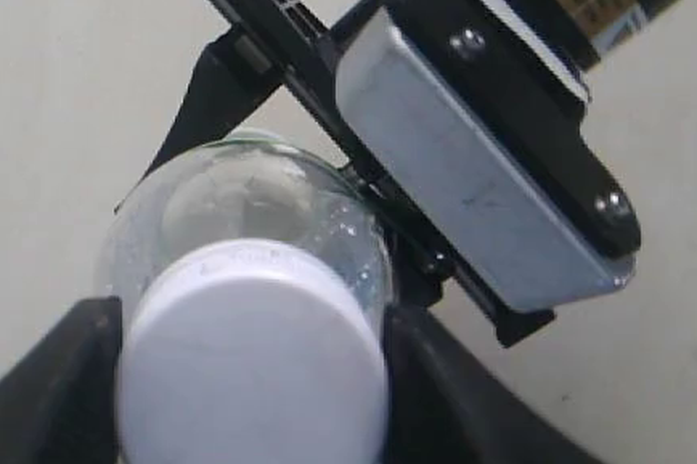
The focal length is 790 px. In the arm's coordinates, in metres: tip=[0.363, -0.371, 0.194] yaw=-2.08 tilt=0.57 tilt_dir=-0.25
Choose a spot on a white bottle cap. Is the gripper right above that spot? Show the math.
White bottle cap: pixel (256, 387)
Going straight down, the gripper lands at: (339, 326)
Gap right in the picture: about 0.003 m
Gap up in the picture: about -0.002 m
Picture right, in the arm's axes = (cos(yaw), sin(yaw)) = (cos(-2.08), sin(-2.08)) = (-0.487, -0.873)
Picture up, in the arm's axes = (-sin(yaw), cos(yaw)) = (0.873, -0.487)
Move = gap right * picture right + gap up * picture up = 0.003 * (-0.487, -0.873) + (-0.002) * (0.873, -0.487) = (-0.003, -0.002) m
Goal = tip + move = (0.363, -0.371) + (-0.003, -0.002) = (0.360, -0.373) m
Length of the move = sqrt((-0.003)^2 + (-0.002)^2) = 0.004 m
Lined up (within 0.02 m)? 0.004 < 0.02, so yes
